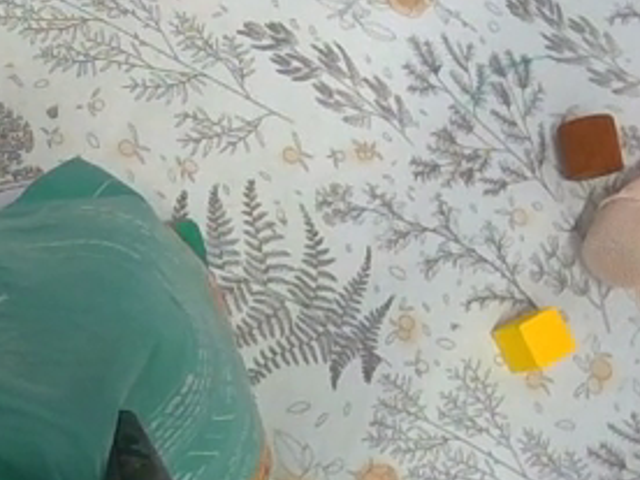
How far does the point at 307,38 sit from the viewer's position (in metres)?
0.562

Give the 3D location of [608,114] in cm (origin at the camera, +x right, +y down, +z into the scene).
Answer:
(15.1, -6.6, 59.3)

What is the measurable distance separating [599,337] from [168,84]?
0.274 metres

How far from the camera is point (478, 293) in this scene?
0.568 meters

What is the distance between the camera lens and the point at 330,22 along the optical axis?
1.870 ft

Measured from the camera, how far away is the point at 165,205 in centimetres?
50.6

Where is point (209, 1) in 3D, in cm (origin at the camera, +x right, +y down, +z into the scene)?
(-6.0, -12.7, 54.4)

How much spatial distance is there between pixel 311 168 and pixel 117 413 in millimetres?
417

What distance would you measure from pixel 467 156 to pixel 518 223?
0.046 meters

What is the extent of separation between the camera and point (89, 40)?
1.676 feet

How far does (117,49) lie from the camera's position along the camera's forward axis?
51.6 centimetres

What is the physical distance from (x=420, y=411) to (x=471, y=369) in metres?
0.038

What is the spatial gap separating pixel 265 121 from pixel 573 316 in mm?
201

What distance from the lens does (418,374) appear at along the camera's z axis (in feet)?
1.781

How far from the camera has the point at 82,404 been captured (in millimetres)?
123

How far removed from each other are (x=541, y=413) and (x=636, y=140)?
175mm

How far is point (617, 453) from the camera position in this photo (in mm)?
580

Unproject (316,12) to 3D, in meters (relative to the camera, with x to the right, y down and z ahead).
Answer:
(-0.005, -0.123, 0.567)
